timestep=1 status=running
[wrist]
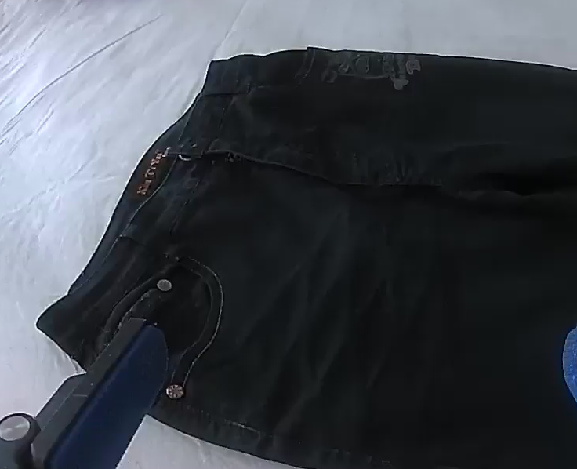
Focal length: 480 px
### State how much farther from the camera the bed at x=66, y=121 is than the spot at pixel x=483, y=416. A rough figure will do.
14 inches.

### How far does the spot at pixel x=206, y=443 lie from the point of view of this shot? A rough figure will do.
Somewhere near 13 inches.

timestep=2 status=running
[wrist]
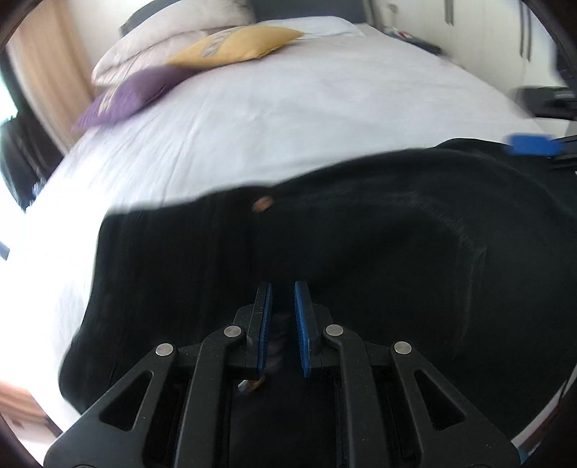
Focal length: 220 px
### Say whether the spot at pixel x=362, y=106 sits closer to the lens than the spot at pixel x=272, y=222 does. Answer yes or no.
No.

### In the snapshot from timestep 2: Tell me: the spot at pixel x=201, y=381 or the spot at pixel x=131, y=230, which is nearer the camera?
It looks like the spot at pixel x=201, y=381 is nearer.

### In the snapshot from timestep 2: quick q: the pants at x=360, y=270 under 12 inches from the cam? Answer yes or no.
Yes.

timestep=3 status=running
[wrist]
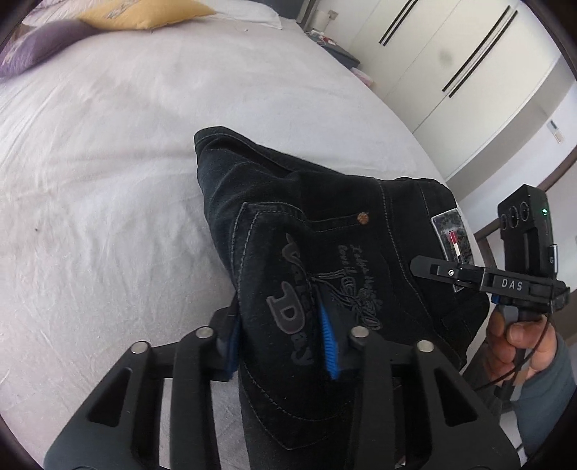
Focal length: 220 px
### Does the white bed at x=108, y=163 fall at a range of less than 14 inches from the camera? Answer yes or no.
Yes.

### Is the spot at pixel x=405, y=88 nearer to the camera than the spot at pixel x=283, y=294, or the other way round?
The spot at pixel x=283, y=294 is in front.

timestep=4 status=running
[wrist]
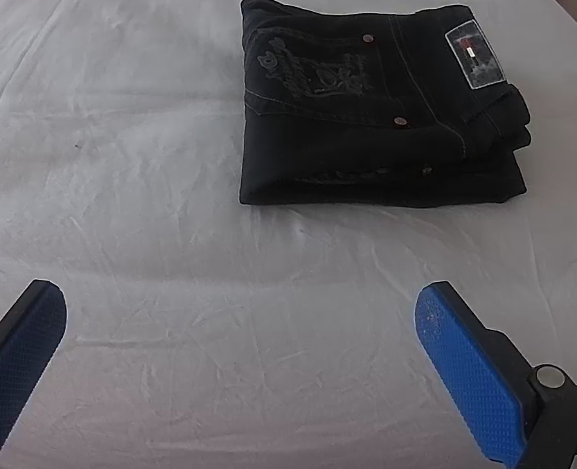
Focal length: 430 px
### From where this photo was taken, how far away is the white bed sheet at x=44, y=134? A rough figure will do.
Depth: 13 inches.

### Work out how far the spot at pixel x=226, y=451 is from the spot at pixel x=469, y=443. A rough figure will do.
About 6 inches.

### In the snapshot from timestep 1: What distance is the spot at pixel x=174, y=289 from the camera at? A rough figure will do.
Approximately 16 inches.

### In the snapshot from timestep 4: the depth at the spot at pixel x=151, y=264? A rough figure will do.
Maybe 11 inches.

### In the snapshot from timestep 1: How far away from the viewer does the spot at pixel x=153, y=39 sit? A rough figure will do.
It's 30 inches away.

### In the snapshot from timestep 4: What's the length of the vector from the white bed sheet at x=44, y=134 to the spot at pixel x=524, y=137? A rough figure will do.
I get 17 inches.

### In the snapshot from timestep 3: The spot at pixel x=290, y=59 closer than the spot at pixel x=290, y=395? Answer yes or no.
No.

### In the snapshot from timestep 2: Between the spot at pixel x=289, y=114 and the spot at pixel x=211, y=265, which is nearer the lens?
Going with the spot at pixel x=211, y=265.

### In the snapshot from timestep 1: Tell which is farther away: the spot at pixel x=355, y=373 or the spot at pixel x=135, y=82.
The spot at pixel x=135, y=82, by depth.

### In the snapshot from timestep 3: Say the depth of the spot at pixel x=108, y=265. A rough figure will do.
I'd estimate 5 inches.

